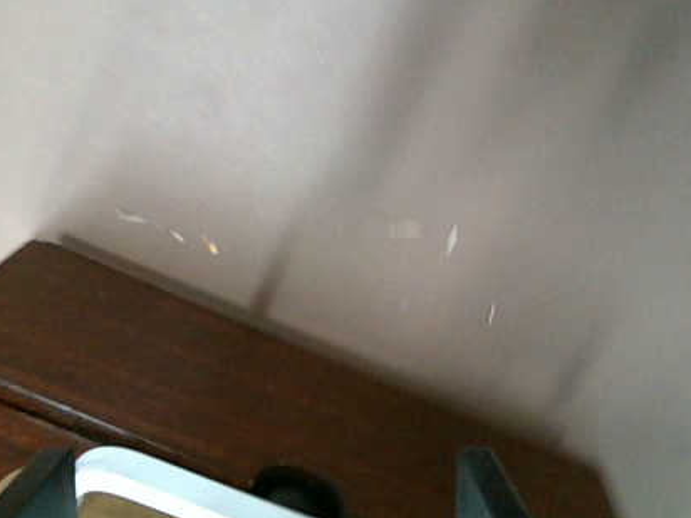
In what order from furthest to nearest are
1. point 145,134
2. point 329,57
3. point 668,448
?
point 668,448
point 145,134
point 329,57

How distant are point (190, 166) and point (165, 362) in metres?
0.097

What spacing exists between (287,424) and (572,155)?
179 mm

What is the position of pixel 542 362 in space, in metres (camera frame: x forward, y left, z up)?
(0.355, -0.104, -0.055)

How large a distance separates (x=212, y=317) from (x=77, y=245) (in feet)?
0.276

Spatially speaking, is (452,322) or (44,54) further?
(452,322)

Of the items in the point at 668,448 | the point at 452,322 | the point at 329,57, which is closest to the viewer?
the point at 329,57

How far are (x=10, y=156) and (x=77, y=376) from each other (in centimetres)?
13.3

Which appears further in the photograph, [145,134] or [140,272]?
[140,272]

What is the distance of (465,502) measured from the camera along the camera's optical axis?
0.474 ft

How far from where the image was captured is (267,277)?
13.54 inches

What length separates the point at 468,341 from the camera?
0.352 meters

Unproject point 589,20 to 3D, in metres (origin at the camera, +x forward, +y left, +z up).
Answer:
(0.276, -0.104, 0.102)

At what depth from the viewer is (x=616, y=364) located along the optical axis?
0.352 meters

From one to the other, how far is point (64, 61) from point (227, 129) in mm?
85

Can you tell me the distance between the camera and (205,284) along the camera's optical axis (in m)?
0.348

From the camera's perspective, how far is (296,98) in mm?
300

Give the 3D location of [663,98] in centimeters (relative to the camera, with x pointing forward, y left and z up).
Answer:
(28.9, -14.0, 7.1)

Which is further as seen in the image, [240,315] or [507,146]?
[240,315]

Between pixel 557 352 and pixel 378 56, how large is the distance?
0.181m

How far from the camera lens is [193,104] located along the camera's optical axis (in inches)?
11.99

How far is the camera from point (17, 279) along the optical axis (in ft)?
0.991

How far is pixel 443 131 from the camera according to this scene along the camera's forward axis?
302 millimetres
